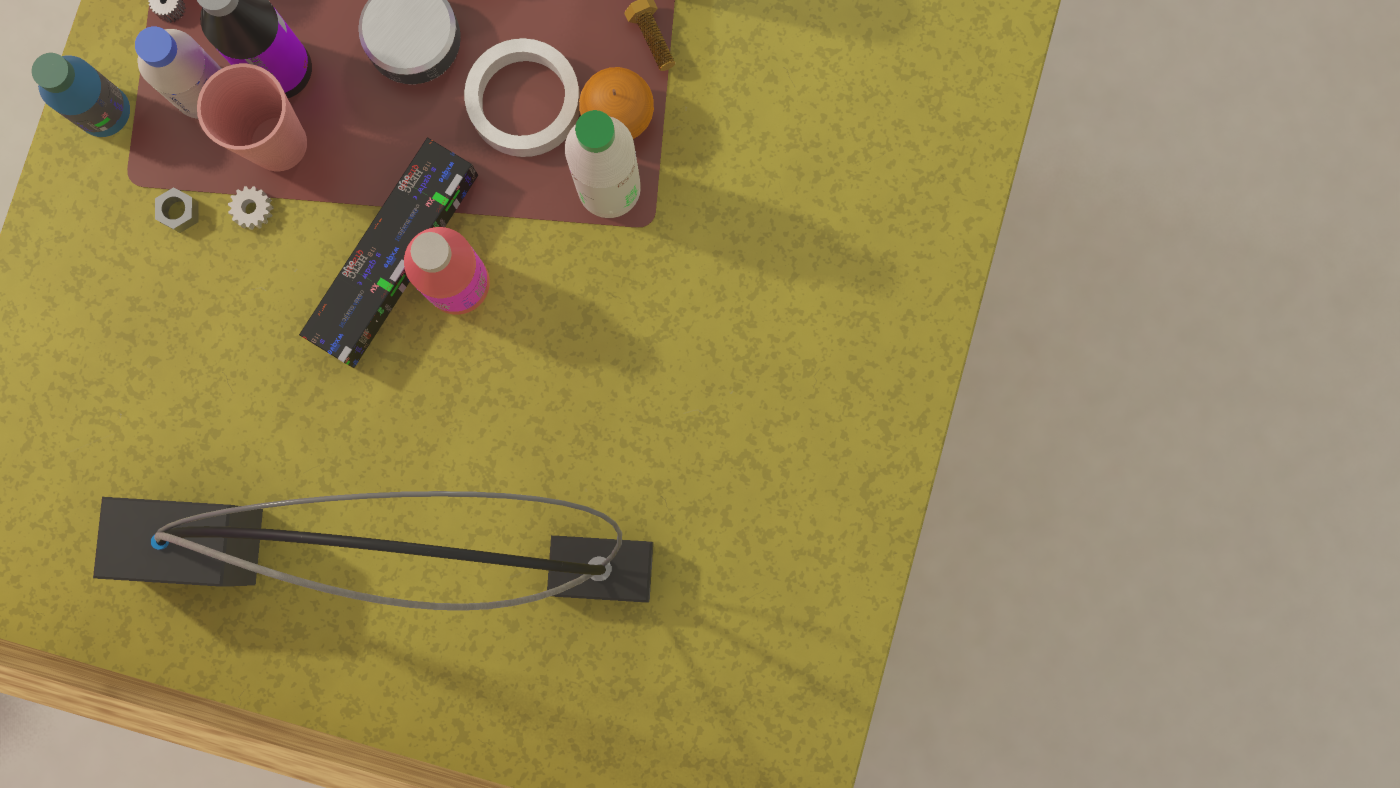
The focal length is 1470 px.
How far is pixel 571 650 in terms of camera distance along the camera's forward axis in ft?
4.10

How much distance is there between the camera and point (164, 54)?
119.0cm

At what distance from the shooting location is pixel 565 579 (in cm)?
122.2

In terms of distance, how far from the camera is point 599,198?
4.015ft

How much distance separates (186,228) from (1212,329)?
54.46 inches

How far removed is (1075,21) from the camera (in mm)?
2088

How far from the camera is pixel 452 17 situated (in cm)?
127.9

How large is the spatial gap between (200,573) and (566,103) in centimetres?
49.9

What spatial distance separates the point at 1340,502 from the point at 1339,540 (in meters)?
0.05

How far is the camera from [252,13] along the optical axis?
1167 mm

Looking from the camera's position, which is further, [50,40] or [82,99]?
[50,40]

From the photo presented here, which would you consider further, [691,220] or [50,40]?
[50,40]

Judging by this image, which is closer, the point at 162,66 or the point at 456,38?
the point at 162,66

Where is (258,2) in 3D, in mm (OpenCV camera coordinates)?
(-354, -314, 1175)

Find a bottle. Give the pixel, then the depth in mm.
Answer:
(81, 94), 1223 mm

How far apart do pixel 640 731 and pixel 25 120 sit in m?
1.40

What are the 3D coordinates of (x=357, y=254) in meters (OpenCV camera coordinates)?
(-0.292, -0.119, 1.250)

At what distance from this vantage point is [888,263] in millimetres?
1288
